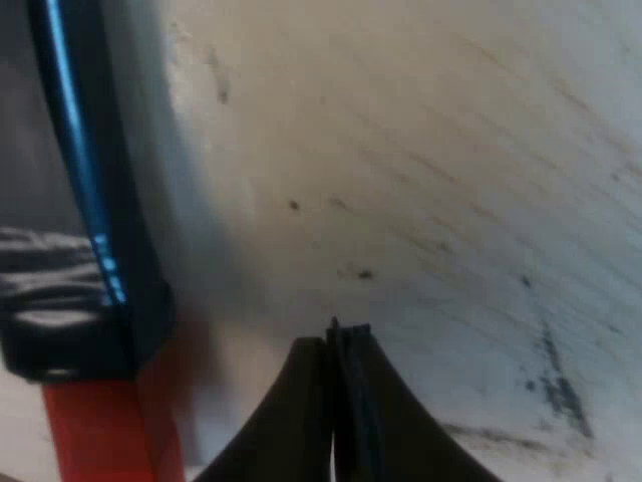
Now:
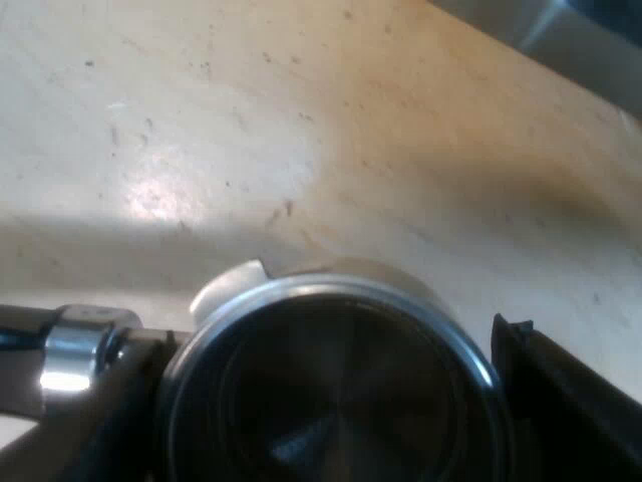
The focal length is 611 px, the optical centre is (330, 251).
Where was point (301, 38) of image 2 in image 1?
out of view
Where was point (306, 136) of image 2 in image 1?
out of view
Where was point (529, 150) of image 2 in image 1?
out of view
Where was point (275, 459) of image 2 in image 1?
out of view
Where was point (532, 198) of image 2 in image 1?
out of view
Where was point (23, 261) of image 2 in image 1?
out of view
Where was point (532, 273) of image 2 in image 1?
out of view
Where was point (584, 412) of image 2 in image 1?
on the gripper
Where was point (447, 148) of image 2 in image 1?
out of view
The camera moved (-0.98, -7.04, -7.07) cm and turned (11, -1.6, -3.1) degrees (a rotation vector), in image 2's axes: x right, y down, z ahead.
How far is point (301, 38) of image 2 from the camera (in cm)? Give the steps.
Same point in image 1: out of view, so can't triangulate
Depth ~ 16.7 cm
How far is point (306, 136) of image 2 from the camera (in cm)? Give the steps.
Same point in image 1: out of view, so can't triangulate
Depth ~ 17.3 cm
